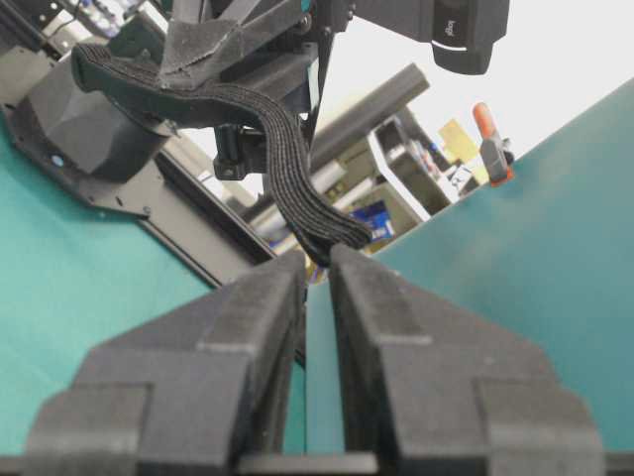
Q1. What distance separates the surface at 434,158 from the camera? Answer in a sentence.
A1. From where the picture was taken, the surface at 434,158 is about 142.3 inches away.

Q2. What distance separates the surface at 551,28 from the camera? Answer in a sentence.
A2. From where the picture was taken, the surface at 551,28 is about 124.0 inches away.

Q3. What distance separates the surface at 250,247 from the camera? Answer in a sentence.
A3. From where the picture was taken, the surface at 250,247 is about 36.0 inches away.

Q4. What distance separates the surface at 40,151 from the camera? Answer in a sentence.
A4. From where the picture was taken, the surface at 40,151 is about 23.4 inches away.

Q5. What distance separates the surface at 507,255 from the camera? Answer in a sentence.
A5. From where the picture was taken, the surface at 507,255 is about 28.9 inches away.

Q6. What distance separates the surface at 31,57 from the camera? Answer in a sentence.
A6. From where the picture was taken, the surface at 31,57 is about 27.4 inches away.

